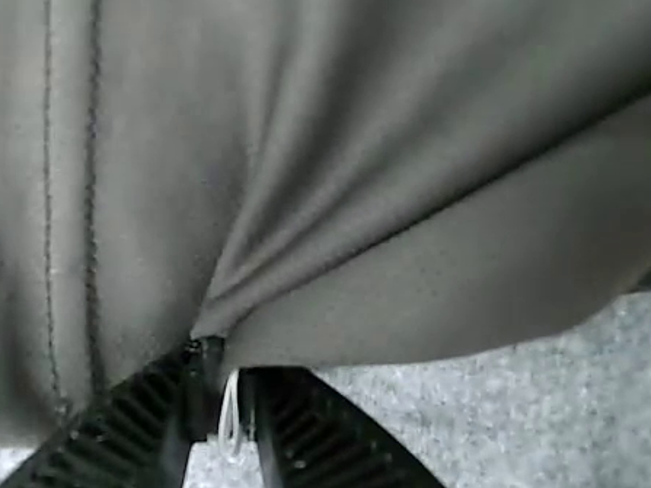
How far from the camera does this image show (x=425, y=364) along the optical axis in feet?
0.403

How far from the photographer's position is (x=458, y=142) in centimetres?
10.5

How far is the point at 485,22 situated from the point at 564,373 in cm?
6.4

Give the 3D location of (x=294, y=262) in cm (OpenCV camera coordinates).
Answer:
(-0.5, 0.3, 11.1)

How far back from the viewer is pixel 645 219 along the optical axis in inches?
4.29

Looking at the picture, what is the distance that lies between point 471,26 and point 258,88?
3.2cm

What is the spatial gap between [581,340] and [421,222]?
1.47 inches

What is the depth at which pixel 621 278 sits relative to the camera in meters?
0.113

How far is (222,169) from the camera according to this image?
0.105 metres

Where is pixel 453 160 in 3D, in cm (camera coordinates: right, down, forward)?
(2.0, -1.3, 10.6)

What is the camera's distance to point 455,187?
0.108 meters

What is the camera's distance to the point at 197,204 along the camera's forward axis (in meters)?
0.107

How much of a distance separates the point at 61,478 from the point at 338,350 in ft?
0.159

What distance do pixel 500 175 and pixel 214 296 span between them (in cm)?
5.1

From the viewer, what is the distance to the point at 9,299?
11.1cm

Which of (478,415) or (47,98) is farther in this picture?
(478,415)

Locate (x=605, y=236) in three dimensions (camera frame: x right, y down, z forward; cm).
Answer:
(4.4, -0.1, 11.0)

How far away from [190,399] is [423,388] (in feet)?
0.142

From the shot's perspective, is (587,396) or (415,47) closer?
(415,47)

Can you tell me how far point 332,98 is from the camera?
101 millimetres
